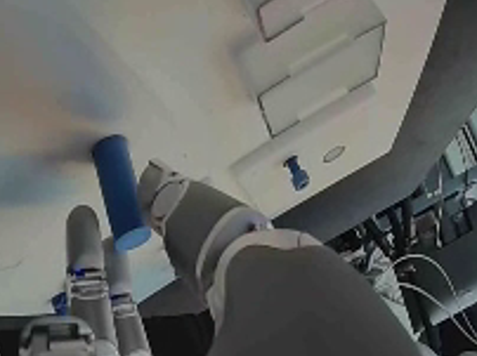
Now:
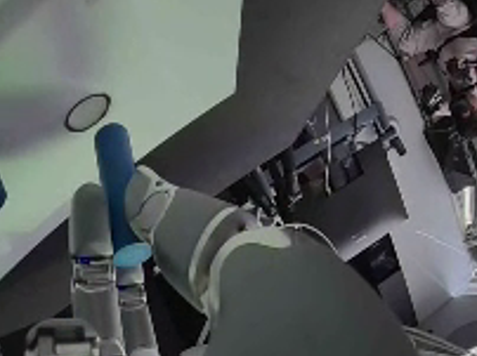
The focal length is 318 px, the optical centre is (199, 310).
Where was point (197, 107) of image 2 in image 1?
[367, 158]
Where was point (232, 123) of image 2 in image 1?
[378, 172]
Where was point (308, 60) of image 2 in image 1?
[432, 130]
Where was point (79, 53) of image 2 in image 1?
[344, 125]
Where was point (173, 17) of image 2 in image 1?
[377, 112]
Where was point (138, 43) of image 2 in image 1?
[361, 123]
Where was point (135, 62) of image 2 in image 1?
[356, 132]
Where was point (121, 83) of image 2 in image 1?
[348, 141]
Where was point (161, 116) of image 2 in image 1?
[351, 161]
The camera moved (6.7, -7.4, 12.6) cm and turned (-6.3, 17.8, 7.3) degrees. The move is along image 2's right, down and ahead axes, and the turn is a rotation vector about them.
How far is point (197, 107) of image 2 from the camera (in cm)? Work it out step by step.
Match in image 1: (367, 158)
Lens distortion: too large to triangulate
Depth by eye ~ 20.2 cm
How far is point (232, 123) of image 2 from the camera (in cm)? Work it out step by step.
Match in image 1: (378, 172)
Lens distortion: too large to triangulate
Depth by eye ~ 29.9 cm
